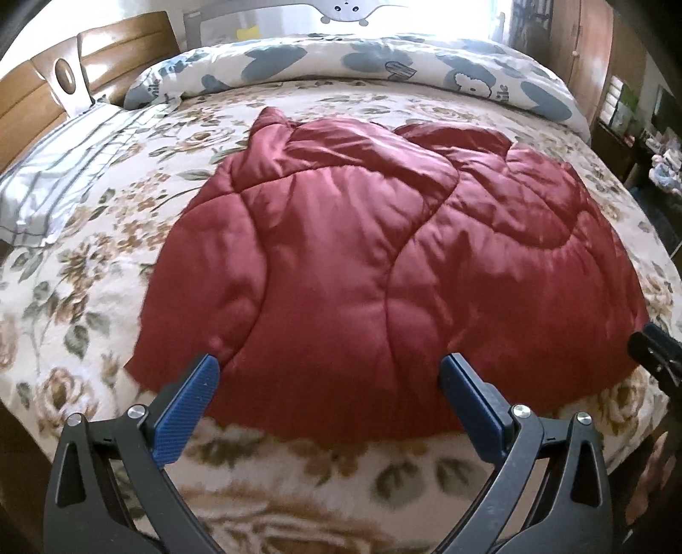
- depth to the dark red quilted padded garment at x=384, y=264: 0.129 m
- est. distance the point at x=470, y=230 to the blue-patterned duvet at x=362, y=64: 0.800 m
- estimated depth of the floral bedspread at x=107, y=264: 0.266 m
